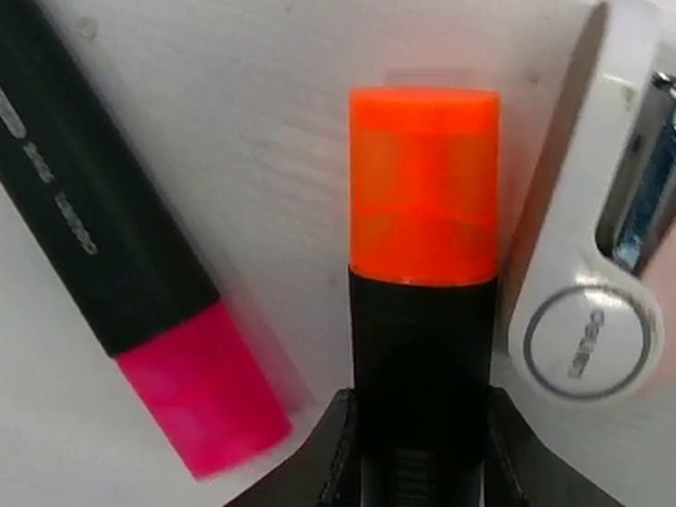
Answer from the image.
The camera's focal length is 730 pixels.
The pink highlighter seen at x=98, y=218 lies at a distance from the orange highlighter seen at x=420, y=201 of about 2.4in.
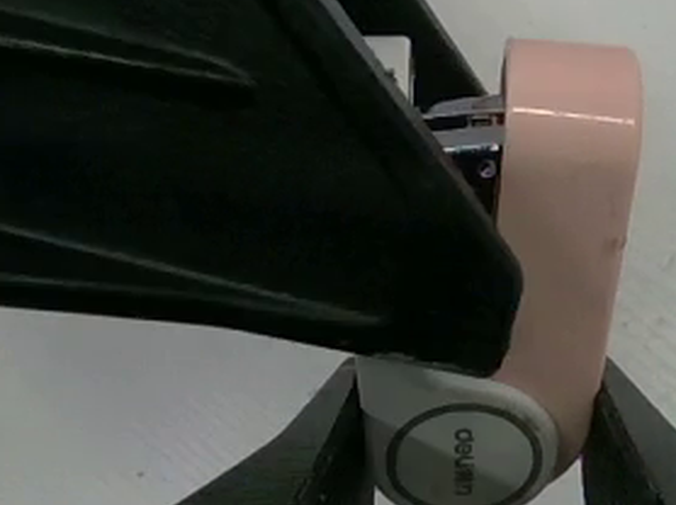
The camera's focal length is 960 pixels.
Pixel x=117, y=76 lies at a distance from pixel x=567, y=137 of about 1.9in.
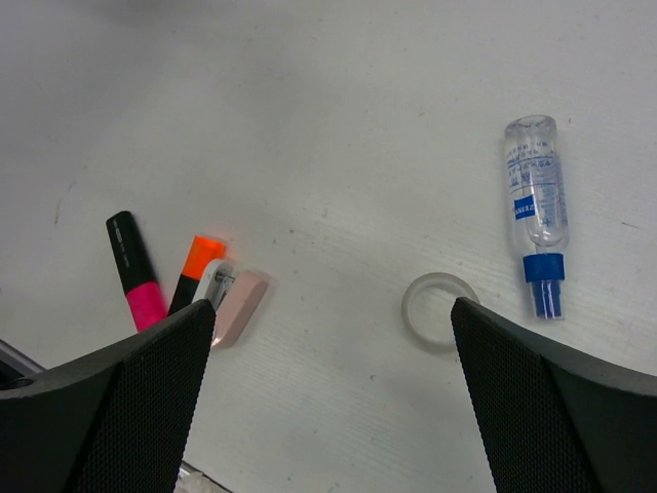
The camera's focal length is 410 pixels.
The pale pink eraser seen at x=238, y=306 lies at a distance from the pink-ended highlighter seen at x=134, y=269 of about 4.0in.
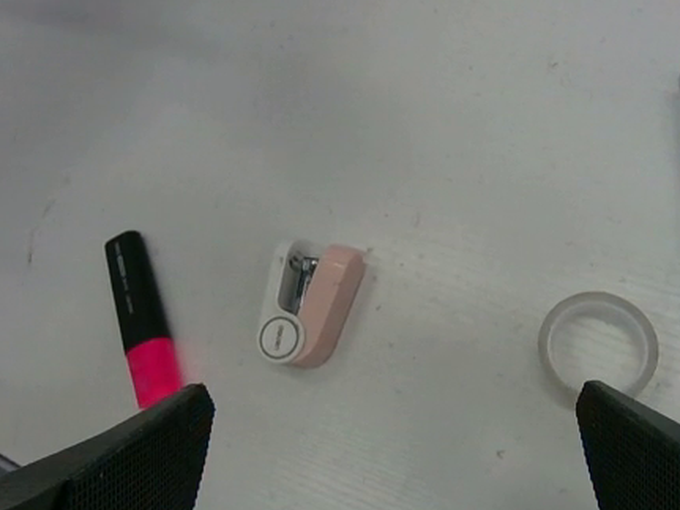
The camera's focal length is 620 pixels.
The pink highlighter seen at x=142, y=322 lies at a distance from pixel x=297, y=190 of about 4.4in.
